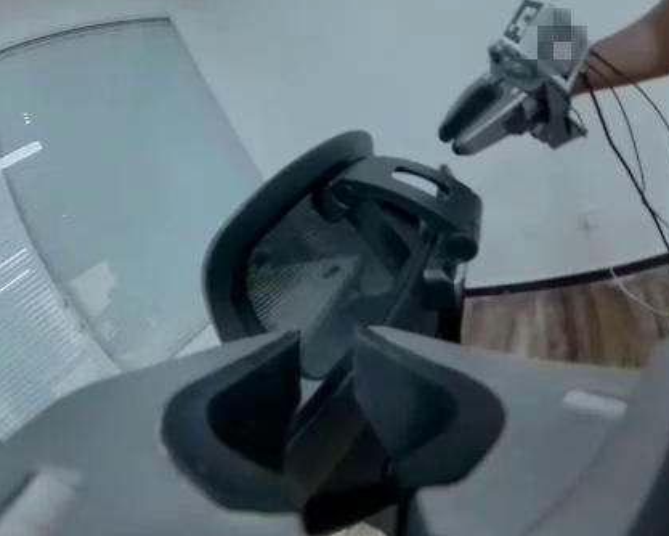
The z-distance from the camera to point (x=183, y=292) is 36.6in.
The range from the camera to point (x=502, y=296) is 45.4in.
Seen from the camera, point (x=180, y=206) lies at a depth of 36.0in.
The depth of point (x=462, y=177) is 36.8in.
